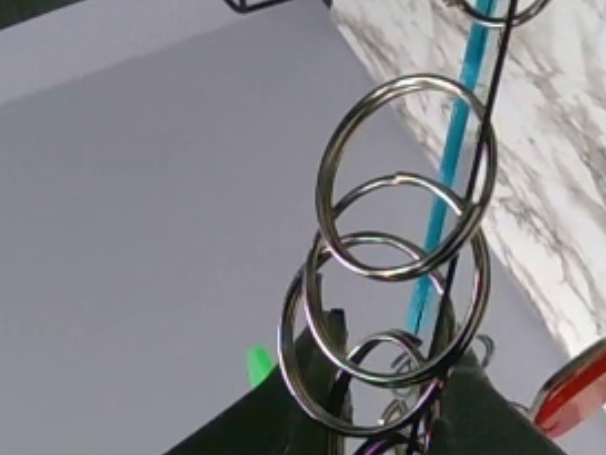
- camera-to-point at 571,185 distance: 25 inches
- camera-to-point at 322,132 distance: 36 inches
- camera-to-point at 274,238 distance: 33 inches
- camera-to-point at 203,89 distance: 37 inches
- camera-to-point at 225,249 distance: 33 inches
